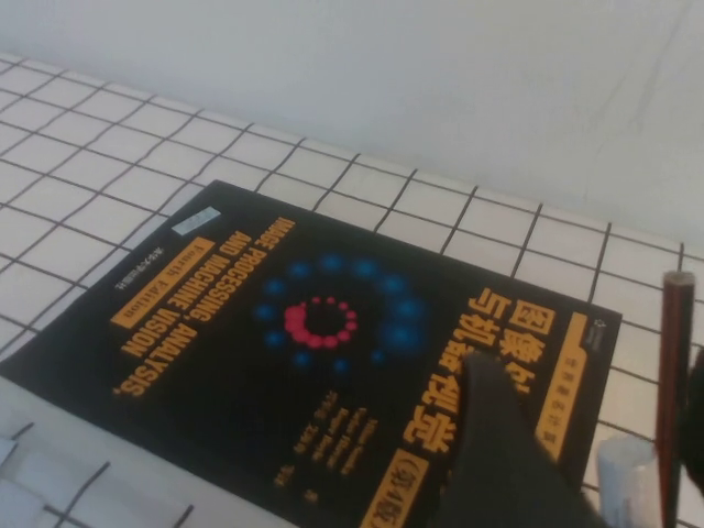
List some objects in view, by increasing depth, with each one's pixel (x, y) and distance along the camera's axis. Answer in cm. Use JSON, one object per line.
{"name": "brown wooden stick", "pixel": [678, 305], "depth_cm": 15.5}
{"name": "black book", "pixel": [305, 366], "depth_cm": 32.5}

